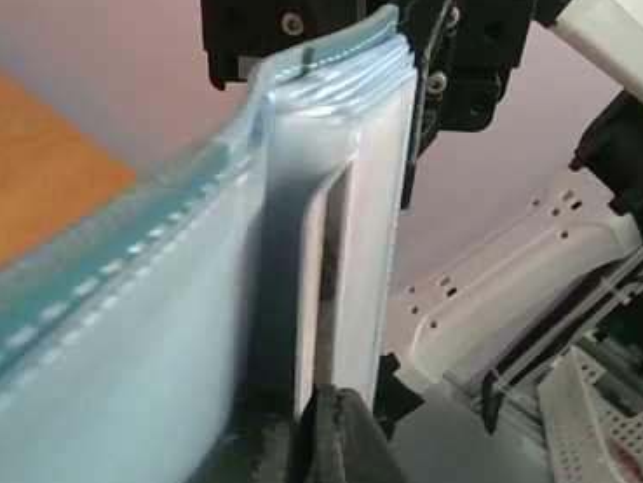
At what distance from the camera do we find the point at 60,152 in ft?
2.313

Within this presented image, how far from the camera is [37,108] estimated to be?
2.414 feet

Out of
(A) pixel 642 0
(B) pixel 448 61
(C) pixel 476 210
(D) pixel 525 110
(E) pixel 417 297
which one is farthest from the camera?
(C) pixel 476 210

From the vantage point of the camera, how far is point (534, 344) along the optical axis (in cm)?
84.2

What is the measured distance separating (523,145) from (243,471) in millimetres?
737

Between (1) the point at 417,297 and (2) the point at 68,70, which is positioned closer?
(1) the point at 417,297

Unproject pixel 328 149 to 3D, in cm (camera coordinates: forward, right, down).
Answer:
(8.8, 0.1, -1.2)

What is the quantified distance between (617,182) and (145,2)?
1.719 ft

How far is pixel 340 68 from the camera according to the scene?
0.100m

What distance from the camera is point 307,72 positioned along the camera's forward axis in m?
0.095

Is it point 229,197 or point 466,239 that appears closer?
point 229,197

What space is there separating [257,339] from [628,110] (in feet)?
1.416

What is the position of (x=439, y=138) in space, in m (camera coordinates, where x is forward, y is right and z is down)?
(0.763, 0.132, -0.116)

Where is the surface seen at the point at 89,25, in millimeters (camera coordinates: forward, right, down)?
(742, -262, -244)

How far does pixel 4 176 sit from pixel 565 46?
1.892 feet

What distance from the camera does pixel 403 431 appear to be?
2.407 feet

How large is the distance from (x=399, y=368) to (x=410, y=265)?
0.358m

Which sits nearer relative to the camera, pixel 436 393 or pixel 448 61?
pixel 448 61

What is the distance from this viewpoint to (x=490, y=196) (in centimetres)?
78.8

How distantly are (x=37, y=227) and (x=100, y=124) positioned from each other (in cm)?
22.6

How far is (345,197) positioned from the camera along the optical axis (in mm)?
92

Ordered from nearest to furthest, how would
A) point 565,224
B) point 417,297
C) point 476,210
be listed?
point 565,224 → point 417,297 → point 476,210

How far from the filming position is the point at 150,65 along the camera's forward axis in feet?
2.477
